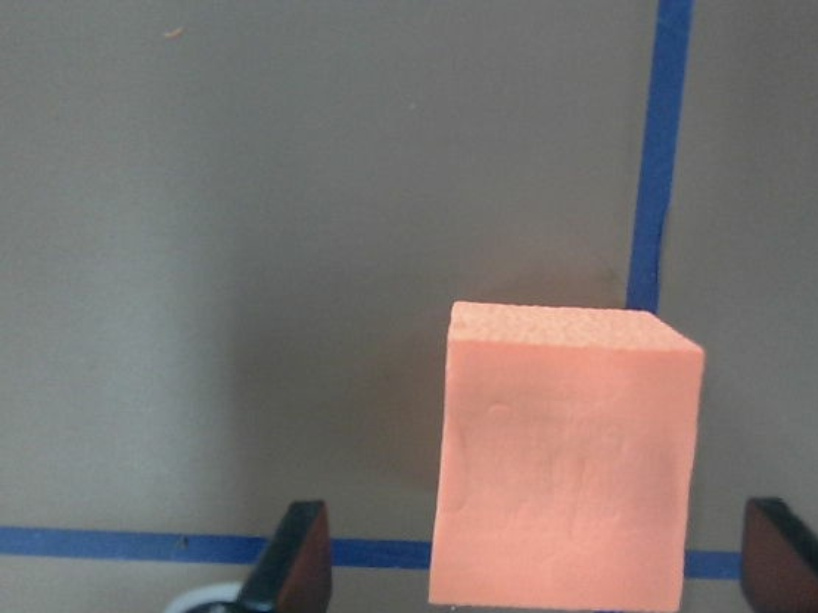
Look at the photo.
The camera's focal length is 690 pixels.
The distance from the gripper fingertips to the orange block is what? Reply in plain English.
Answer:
The gap between the jaw tips and the orange block is about 2.3 cm.
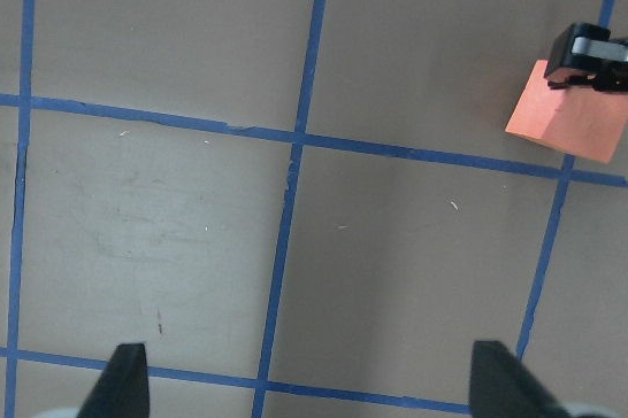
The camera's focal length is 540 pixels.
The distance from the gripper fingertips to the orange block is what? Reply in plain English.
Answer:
The gap between the jaw tips and the orange block is about 34.9 cm.
